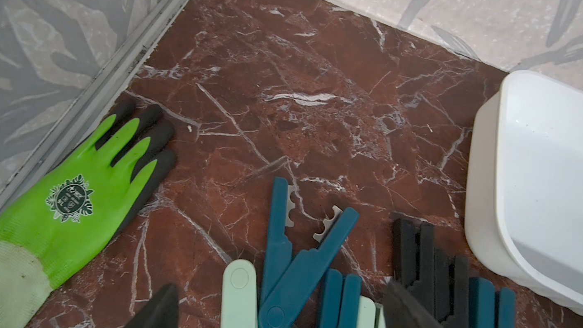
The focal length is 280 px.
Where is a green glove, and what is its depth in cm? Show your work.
Position in the image: (57, 226)
Edge pixels: (24, 193), (90, 259)
Span in pixels = √((90 - 24)² + (259 - 193)²) = 93 px
Real span ≈ 9.1 cm
Depth = focal length × real span / span in pixels = 280 × 9.1 / 93 = 27.4 cm
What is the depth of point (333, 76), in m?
0.402
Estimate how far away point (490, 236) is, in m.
0.283
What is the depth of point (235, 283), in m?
0.255
